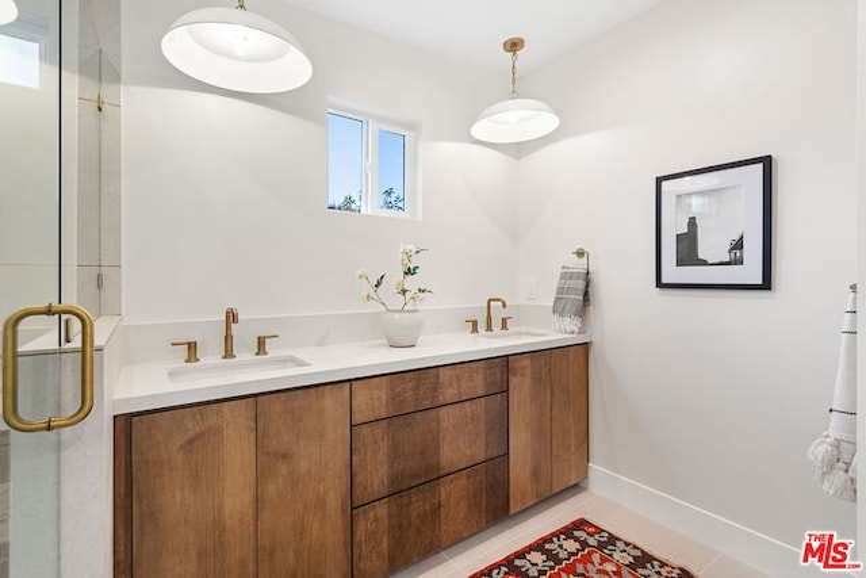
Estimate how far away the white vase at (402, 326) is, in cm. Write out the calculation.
Edge pixels: (381, 327), (422, 327)
True size ≈ 20.5 cm
Apparent size = 422 - 381 = 41 px
Focal length ≈ 410 px
Depth = focal length · true size / apparent size = 410 · 20.5 / 41 = 205.0 cm
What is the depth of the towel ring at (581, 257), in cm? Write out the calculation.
Edge pixels: (572, 250), (590, 271)
True size ≈ 16.2 cm
Apparent size = √((590 - 572)² + (271 - 250)²) = 28 px
Depth = focal length · true size / apparent size = 410 · 16.2 / 28 = 237.2 cm
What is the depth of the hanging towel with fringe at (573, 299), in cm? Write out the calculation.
Edge pixels: (576, 266), (564, 333)
True size ≈ 40.1 cm
Apparent size = √((576 - 564)² + (333 - 266)²) = 68 px
Depth = focal length · true size / apparent size = 410 · 40.1 / 68 = 241.8 cm
